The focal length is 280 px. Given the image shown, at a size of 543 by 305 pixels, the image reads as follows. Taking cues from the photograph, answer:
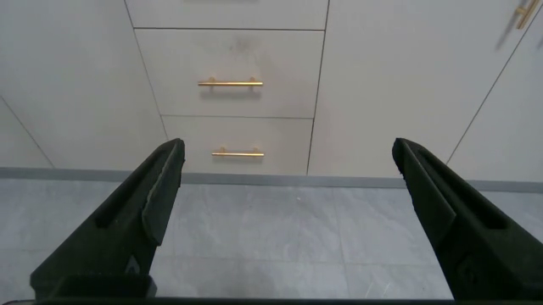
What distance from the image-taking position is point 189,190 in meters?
0.977

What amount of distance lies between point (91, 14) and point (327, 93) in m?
0.566

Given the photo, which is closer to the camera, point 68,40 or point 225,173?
point 68,40

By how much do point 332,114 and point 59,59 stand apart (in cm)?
69.9

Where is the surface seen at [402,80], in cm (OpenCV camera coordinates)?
(33.0, -18.2, 68.5)

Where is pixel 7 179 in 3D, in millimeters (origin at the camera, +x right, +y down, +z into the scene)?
(-1018, 103, 1054)

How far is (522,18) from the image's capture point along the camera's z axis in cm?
58.2

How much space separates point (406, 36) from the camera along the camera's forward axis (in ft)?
1.996

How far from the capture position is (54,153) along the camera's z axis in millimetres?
912

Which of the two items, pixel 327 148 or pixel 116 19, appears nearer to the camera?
pixel 116 19

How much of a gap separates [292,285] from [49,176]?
3.259ft

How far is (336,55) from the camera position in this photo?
25.23 inches

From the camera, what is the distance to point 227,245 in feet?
2.688

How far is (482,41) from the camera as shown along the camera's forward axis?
618 mm

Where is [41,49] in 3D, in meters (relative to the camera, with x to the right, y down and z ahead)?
(-0.545, -0.246, 0.646)

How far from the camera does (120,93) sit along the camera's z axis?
0.721m

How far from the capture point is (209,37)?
0.613m

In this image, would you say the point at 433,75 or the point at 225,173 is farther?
the point at 225,173

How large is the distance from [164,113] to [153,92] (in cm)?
6.9

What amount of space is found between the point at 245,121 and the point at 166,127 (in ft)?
0.761

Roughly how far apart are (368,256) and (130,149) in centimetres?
79.9
